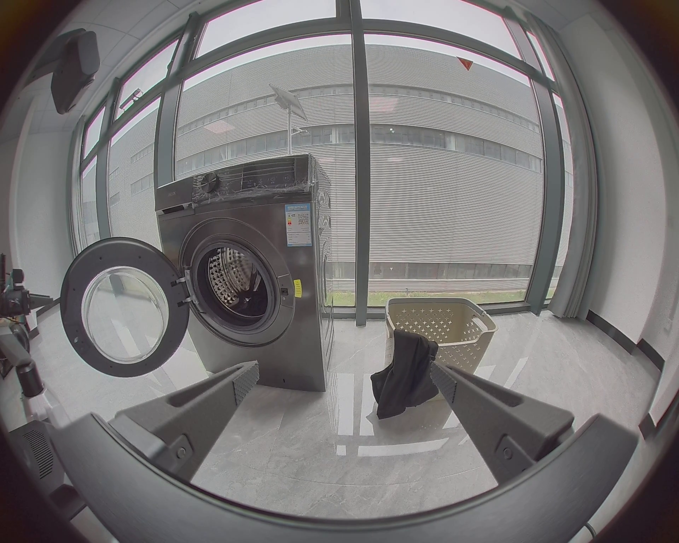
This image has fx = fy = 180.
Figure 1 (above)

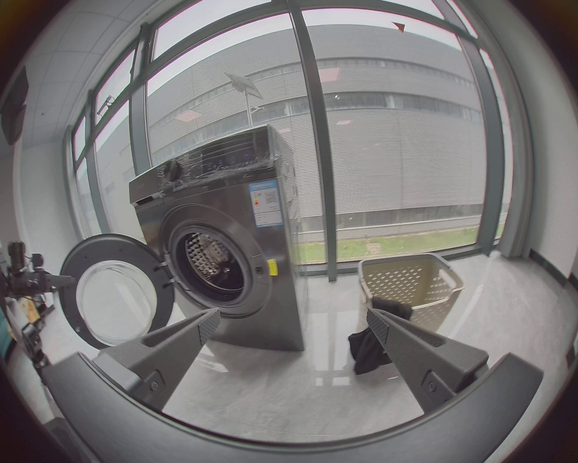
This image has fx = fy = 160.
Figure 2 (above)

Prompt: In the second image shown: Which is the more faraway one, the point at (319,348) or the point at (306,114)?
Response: the point at (306,114)

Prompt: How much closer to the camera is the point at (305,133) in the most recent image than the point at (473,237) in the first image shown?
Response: 8.2 inches

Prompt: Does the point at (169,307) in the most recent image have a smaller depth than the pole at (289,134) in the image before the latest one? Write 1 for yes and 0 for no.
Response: 1

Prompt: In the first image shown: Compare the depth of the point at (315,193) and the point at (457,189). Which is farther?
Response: the point at (457,189)

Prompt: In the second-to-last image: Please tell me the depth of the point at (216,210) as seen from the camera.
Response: 17.9 inches

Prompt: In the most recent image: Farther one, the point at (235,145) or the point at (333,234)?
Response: the point at (333,234)

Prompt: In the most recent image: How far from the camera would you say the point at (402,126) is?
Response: 28.5 inches

